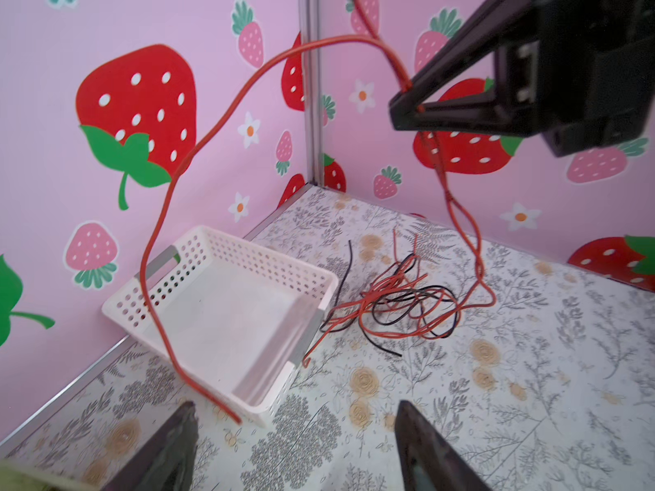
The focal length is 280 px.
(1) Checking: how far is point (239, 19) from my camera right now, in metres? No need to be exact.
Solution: About 0.46 m
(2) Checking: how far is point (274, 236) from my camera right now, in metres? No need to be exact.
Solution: About 0.60 m
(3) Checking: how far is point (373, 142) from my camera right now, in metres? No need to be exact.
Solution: About 0.67 m
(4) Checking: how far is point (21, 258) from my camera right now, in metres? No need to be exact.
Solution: About 0.29 m
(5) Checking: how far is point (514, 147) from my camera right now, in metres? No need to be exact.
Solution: About 0.54 m
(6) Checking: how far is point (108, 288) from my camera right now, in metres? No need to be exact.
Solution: About 0.39 m
